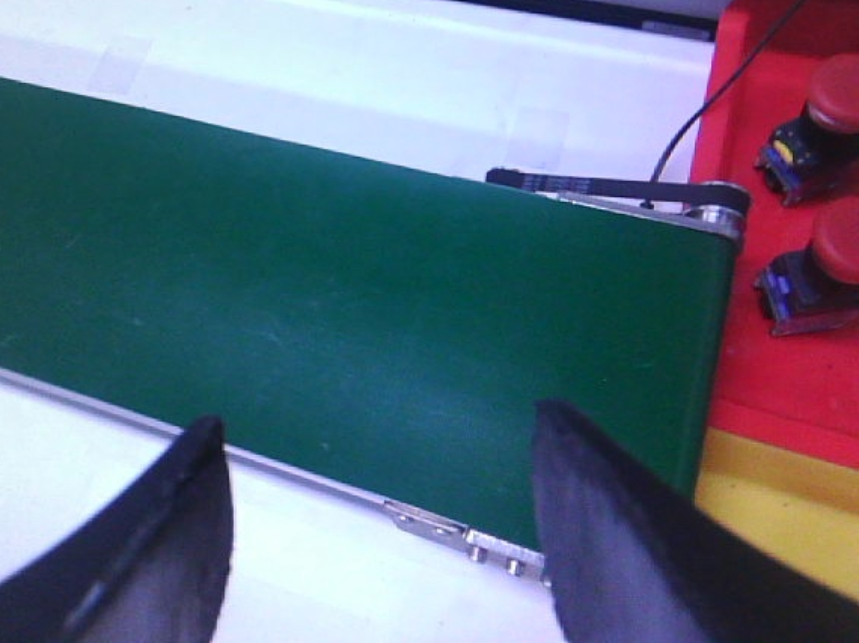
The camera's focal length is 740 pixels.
Input: Would pushing the small red-capped push button seen at <837, 222> toward the gripper mean moving it leftward in the camera's view?
Output: Yes.
Input: Relative to the small red-capped push button seen at <837, 222>, is steering to the left a move away from or toward it?
Output: Away from.
Input: Which side of the red plastic tray seen at <787, 390> would you tap to send it toward the middle of the picture, left or right?
Output: Right.
